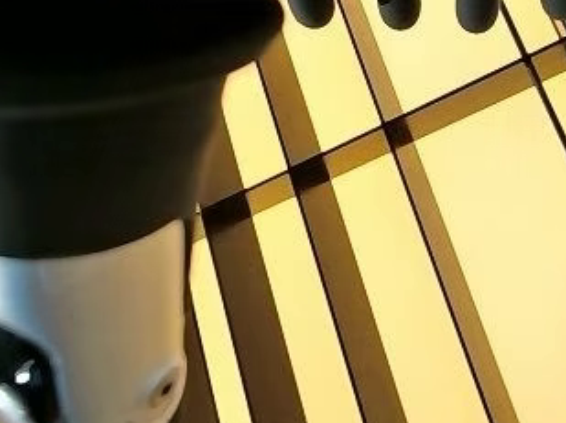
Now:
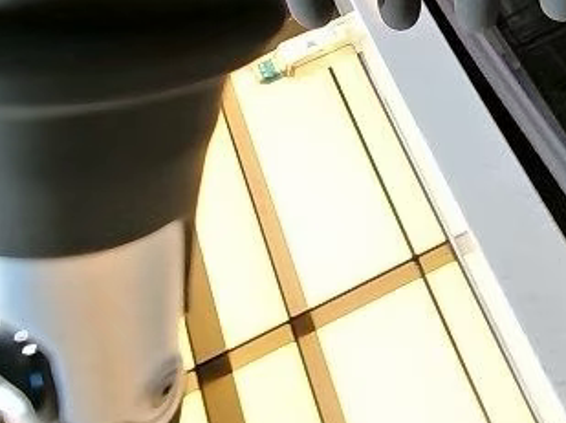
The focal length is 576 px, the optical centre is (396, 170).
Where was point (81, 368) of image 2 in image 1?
on the gripper
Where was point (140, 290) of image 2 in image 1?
on the gripper
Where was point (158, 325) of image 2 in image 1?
on the gripper
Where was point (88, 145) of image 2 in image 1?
on the gripper
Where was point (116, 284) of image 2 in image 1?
on the gripper
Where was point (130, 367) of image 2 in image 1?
on the gripper
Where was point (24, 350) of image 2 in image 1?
on the gripper
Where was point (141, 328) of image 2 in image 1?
on the gripper
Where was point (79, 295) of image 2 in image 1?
on the gripper
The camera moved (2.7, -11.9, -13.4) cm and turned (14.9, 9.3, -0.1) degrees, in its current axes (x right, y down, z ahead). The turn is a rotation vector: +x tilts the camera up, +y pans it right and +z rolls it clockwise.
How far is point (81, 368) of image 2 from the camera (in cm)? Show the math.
Match in image 1: it moves with the camera, so can't triangulate
Estimated depth ≈ 7.7 cm
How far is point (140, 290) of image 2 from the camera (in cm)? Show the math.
Match in image 1: it moves with the camera, so can't triangulate
Estimated depth ≈ 7.5 cm
